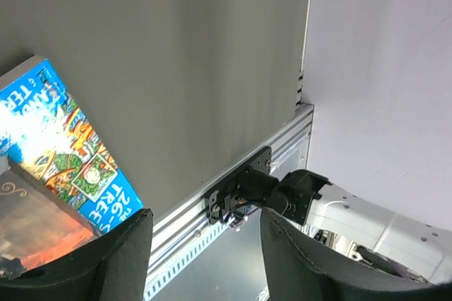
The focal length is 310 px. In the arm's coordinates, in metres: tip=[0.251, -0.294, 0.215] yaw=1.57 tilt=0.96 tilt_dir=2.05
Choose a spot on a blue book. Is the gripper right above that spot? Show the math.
Blue book: pixel (26, 118)
Spot straight below the gripper: (35, 136)
Offset right in the picture ≈ -0.003 m
Offset up in the picture ≈ 0.017 m
Picture right, in the arm's axes = (cos(yaw), sin(yaw)) = (cos(1.57), sin(1.57)) = (0.001, 1.000)
Picture up, in the arm's axes = (-sin(yaw), cos(yaw)) = (-1.000, 0.001)
Move = offset right × picture right + offset up × picture up = -0.003 × (0.001, 1.000) + 0.017 × (-1.000, 0.001) = (-0.017, -0.003) m
New position = tip + move = (0.251, -0.294) + (-0.017, -0.003) = (0.234, -0.297) m
Length of the move = √((-0.017)² + (-0.003)²) = 0.017 m
Lined up (within 0.02 m)? 0.017 < 0.02, so yes
